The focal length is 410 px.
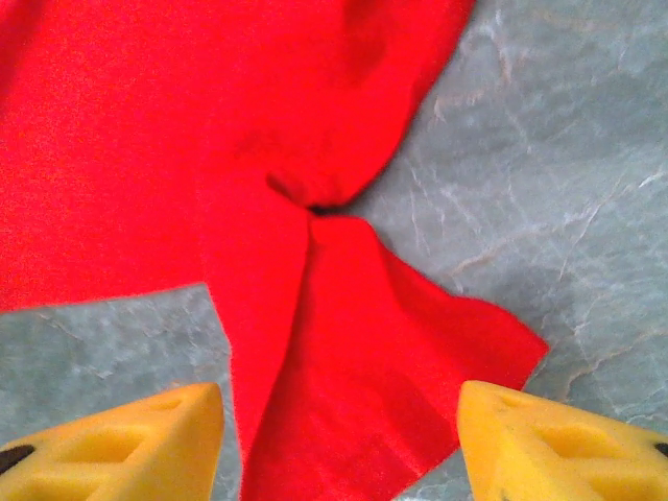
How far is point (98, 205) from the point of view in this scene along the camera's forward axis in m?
0.255

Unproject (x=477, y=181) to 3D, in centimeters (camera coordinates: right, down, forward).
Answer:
(5.8, -2.7, 16.9)

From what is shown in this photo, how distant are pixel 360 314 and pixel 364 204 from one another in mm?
50

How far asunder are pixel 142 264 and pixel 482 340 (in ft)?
0.620

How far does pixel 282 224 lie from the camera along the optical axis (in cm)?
18.7

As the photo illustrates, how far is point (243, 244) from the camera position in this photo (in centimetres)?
19.1

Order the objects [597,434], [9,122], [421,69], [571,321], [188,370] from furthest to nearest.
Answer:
[9,122] → [188,370] → [421,69] → [571,321] → [597,434]

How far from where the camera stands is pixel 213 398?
8.8cm

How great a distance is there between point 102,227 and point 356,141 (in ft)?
0.560

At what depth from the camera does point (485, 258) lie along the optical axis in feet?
0.538

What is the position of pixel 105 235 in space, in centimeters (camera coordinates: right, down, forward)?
(-14.3, -0.7, 24.9)

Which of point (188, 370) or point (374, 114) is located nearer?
point (374, 114)

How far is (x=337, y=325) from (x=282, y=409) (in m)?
0.046

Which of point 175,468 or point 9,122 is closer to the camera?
point 175,468

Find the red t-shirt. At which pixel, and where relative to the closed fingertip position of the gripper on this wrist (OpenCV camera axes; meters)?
(157, 136), offset (-0.107, -0.101, 0.146)

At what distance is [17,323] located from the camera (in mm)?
289

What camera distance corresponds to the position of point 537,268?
156 millimetres

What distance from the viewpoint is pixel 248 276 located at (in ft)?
0.629
